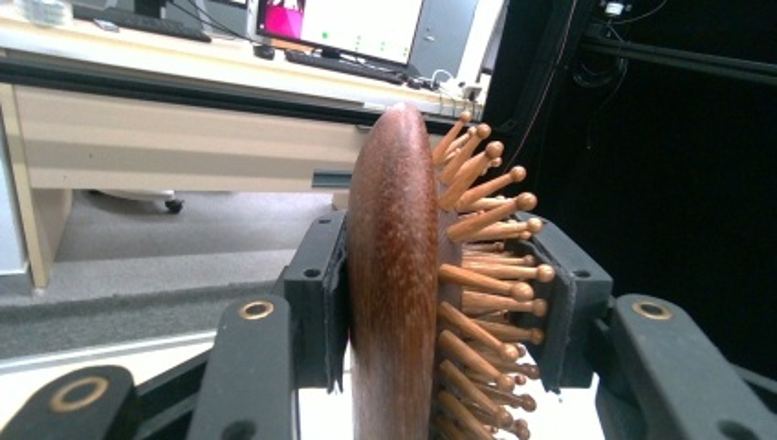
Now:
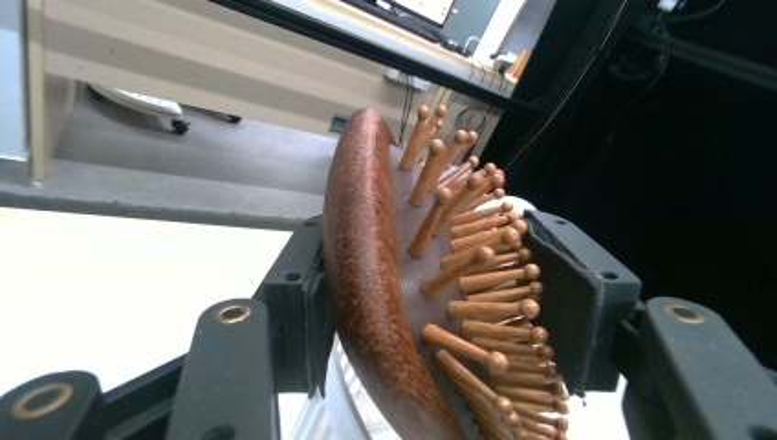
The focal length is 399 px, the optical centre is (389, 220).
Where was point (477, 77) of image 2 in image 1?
[447, 109]
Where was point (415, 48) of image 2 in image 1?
[380, 94]
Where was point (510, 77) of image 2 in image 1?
[481, 102]
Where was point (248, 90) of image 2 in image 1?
[226, 165]
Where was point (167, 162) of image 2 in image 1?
[164, 244]
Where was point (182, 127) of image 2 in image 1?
[176, 206]
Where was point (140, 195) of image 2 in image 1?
[139, 283]
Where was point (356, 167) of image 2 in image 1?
moved
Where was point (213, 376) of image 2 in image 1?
on the gripper
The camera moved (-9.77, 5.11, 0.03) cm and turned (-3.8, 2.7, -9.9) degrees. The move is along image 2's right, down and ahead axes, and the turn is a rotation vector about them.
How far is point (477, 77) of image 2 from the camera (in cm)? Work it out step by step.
In image 1: (447, 109)
Lens distortion: small
Without the rotation = (447, 109) rotated by (3.8, -2.7, 9.9) degrees = (450, 91)
Disparity in x = 450 - 477 = -27 px
Pixels from centre = 450 - 389 = 61 px
Depth = (focal length * move right - pixels from centre * move ahead) / disparity = (399 * (-9.77) - 61 * 0.03) / (-27) = (-3898.23 - 1.83) / (-27) = -3900.06 / (-27) = 144.4 cm
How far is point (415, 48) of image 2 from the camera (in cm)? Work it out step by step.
In image 1: (380, 94)
Lens distortion: small
Without the rotation = (380, 94) rotated by (3.8, -2.7, 9.9) degrees = (385, 63)
Disparity in x = 385 - 415 = -30 px
Pixels from centre = 385 - 389 = -4 px
Depth = (focal length * move right - pixels from centre * move ahead) / disparity = (399 * (-9.77) - (-4) * 0.03) / (-30) = (-3898.23 - (-0.12)) / (-30) = -3898.11 / (-30) = 129.9 cm
